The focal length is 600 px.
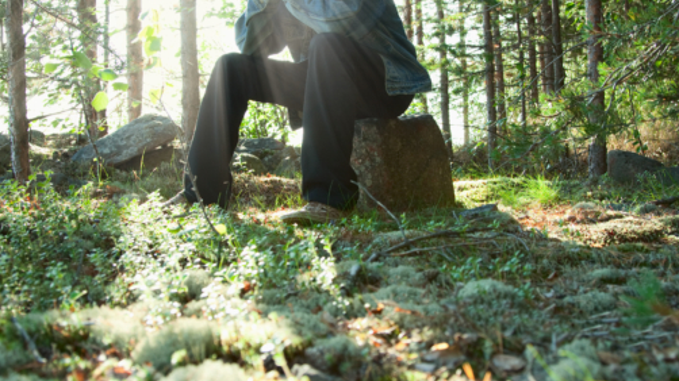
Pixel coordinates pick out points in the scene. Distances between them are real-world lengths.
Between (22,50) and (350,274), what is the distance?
17.0ft

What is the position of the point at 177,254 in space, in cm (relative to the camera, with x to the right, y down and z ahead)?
(-62, 24, 235)

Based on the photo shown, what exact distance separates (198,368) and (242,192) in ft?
13.4

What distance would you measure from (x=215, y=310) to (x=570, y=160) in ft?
25.8

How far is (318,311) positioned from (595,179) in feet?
14.9

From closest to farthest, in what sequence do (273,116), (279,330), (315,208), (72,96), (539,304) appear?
(279,330) → (539,304) → (315,208) → (72,96) → (273,116)

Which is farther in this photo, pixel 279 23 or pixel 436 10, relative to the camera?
pixel 436 10

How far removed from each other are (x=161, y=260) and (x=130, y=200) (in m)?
1.34

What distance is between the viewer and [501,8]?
966 centimetres

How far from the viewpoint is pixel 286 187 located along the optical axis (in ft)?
19.5

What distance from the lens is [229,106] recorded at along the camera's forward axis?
3.78m

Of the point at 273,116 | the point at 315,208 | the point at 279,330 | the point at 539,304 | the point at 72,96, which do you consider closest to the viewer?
the point at 279,330

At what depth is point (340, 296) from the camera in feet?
6.86

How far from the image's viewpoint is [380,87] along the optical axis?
3.95 m

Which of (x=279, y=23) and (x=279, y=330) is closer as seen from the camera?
(x=279, y=330)

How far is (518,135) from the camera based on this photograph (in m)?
3.98

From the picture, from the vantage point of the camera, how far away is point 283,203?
4.76 meters

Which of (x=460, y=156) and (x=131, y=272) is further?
(x=460, y=156)

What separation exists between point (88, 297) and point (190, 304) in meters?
0.44

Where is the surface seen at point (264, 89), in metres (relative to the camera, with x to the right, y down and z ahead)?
(-0.50, -0.67, 3.95)

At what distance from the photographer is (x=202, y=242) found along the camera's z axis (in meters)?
2.68

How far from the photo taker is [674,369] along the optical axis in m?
1.43

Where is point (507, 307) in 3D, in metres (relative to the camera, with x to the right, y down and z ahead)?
(0.54, 0.37, 1.99)
